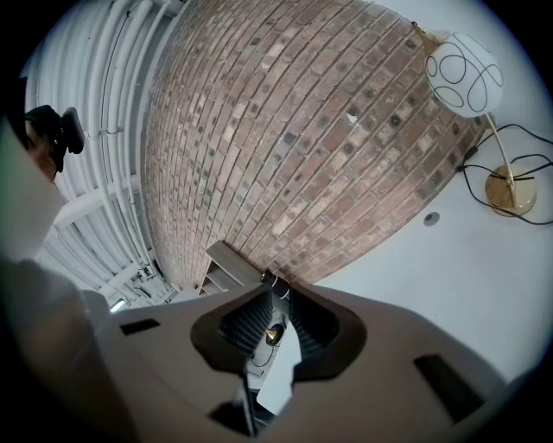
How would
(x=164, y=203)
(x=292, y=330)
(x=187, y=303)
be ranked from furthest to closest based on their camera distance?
(x=164, y=203) → (x=292, y=330) → (x=187, y=303)

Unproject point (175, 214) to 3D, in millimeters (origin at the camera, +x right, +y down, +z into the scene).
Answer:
(-837, -51, 912)

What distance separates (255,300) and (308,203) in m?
0.434

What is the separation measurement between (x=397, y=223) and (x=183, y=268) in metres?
2.128

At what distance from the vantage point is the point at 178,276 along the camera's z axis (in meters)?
1.866

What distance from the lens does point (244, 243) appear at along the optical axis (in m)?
0.721

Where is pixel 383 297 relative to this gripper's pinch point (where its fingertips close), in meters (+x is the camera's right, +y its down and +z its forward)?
(0.311, 0.169, 0.178)

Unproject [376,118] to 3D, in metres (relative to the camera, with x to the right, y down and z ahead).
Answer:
(0.294, -0.303, 0.276)

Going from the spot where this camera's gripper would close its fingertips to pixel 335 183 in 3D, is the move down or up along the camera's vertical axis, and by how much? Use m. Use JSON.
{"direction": "up", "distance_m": 0.177}

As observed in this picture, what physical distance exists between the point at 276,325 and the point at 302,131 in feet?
3.021

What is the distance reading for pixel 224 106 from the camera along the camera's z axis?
0.415 m

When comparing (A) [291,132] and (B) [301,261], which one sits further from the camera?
(B) [301,261]

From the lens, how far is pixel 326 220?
483 mm

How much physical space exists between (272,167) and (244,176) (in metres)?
0.135

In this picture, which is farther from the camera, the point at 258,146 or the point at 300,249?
the point at 300,249

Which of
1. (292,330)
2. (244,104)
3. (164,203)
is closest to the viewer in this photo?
(244,104)

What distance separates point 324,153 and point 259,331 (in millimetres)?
458

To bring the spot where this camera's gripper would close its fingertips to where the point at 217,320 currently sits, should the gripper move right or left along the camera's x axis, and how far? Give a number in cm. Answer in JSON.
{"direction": "left", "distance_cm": 2.4}

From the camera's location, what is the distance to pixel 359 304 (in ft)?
0.207

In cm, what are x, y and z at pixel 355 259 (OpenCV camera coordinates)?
(33.6, 16.8, 50.5)

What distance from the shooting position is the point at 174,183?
753mm

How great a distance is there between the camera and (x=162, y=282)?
262.6 centimetres

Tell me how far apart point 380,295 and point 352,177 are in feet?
1.238

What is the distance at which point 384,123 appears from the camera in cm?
27.0

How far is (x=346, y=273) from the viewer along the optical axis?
50.3cm

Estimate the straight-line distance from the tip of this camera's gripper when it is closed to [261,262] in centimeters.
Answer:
67.1

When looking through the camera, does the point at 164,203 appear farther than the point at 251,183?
Yes
